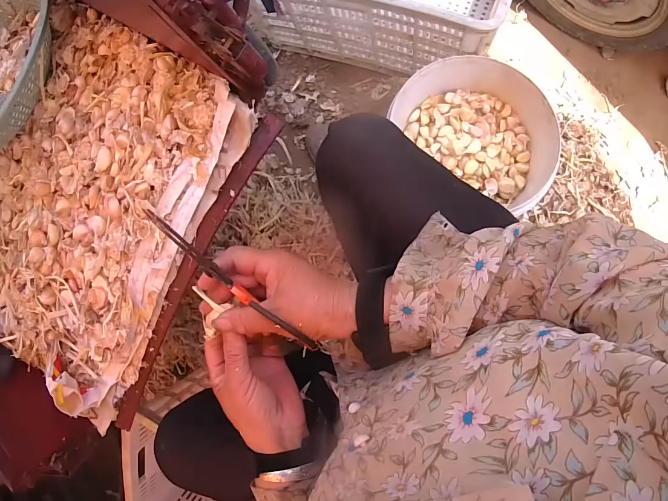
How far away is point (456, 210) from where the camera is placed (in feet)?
1.167

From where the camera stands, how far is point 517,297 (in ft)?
0.774

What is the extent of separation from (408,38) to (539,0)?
1.471ft

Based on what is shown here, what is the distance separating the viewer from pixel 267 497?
0.269 metres

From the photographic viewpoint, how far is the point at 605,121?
0.686 metres

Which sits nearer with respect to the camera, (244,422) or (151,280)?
(244,422)

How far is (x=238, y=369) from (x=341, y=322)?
0.098 meters

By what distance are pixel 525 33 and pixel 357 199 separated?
29.69 inches

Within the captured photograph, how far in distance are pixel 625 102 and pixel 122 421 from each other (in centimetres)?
128.5

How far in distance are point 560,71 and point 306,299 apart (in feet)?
2.866

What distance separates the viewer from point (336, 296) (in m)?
0.281

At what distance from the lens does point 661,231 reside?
70.5 centimetres

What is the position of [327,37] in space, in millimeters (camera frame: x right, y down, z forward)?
(-34, -463, 721)

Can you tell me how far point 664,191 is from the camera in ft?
2.257

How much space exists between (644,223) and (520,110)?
0.504 meters

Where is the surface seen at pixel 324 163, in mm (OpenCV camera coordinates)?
(-12, -93, 394)

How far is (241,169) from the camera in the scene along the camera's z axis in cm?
40.9

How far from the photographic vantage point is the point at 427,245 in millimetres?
311

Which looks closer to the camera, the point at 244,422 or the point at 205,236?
the point at 244,422

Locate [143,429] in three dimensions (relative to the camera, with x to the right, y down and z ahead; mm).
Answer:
(-365, 315, 560)
